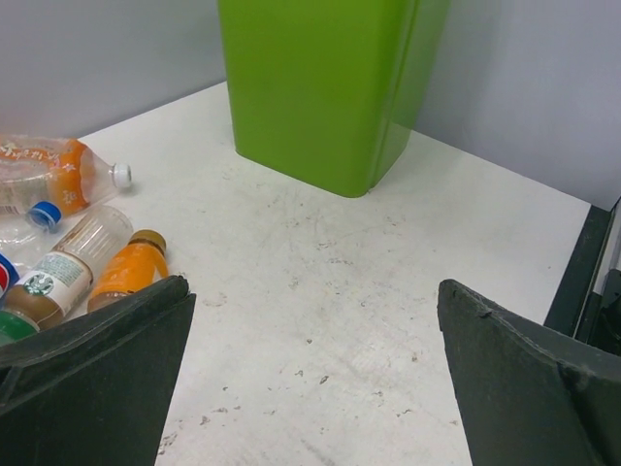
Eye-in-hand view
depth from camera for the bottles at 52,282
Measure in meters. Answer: About 0.404 m.
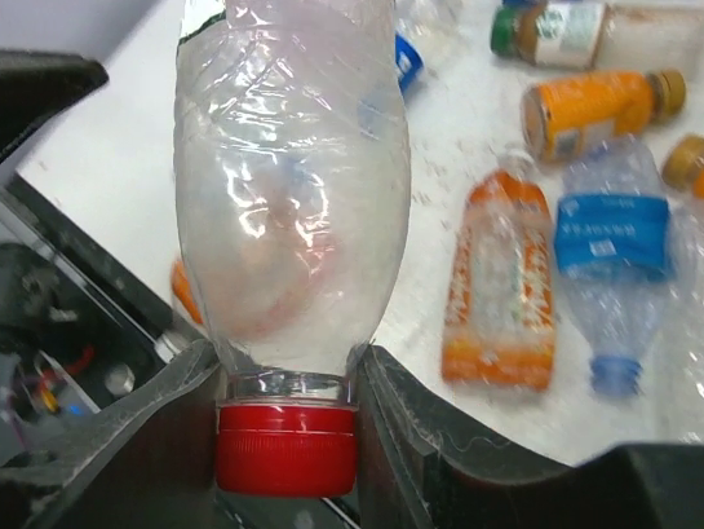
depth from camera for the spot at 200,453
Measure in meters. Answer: About 0.106 m.
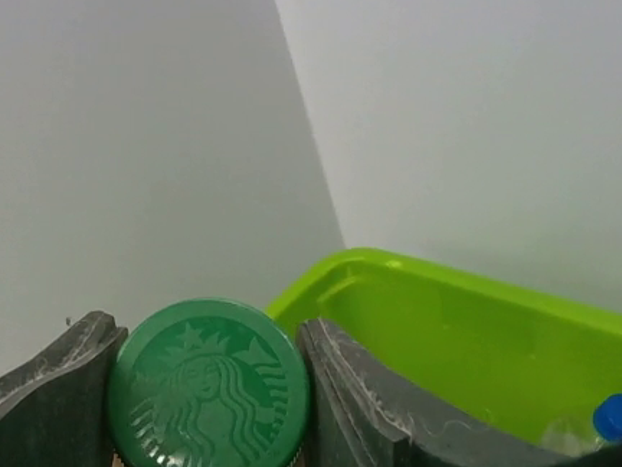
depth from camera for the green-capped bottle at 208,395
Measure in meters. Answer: About 0.108 m.
